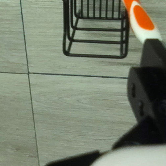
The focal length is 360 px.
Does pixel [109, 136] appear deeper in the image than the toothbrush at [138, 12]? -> yes
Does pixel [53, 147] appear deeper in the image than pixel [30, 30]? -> yes
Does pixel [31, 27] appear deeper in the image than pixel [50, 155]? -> no
